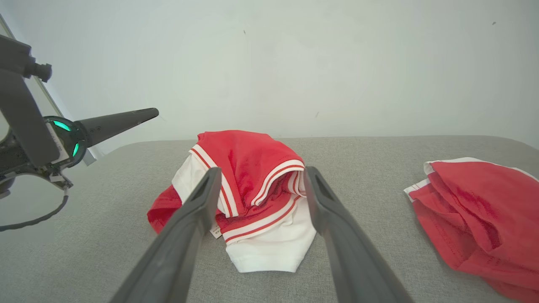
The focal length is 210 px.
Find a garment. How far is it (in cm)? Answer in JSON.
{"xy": [248, 160], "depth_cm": 26.7}
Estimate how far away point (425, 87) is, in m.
0.49
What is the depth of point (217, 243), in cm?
25.8
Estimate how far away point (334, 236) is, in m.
0.07
